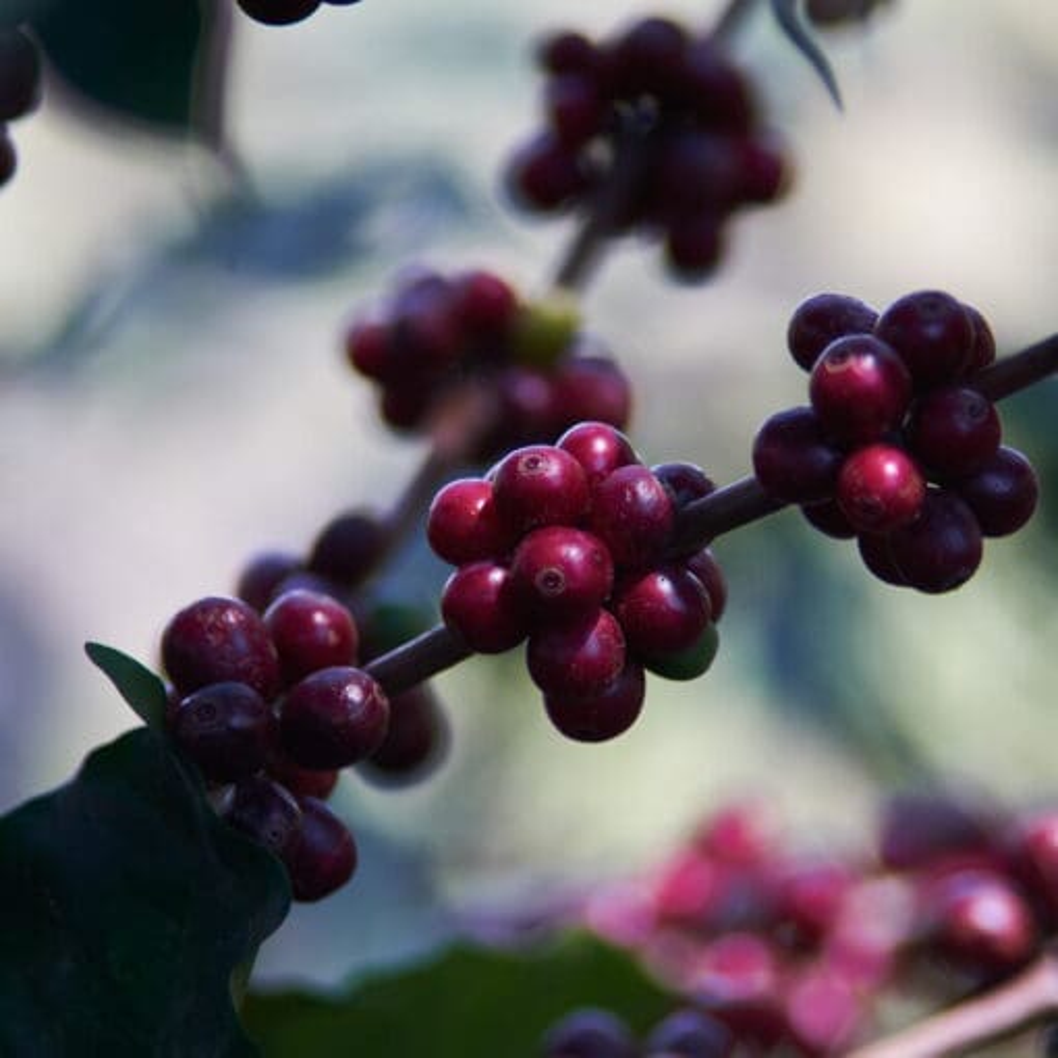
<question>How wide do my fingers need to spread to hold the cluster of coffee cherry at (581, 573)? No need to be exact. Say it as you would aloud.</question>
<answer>four centimetres</answer>
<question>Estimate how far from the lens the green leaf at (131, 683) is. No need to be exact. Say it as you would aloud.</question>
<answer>forty-three centimetres</answer>
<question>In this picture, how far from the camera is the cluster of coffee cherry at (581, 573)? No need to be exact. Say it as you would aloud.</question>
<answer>forty-three centimetres</answer>
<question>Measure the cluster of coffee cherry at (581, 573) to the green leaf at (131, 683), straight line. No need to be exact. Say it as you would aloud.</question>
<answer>six centimetres</answer>
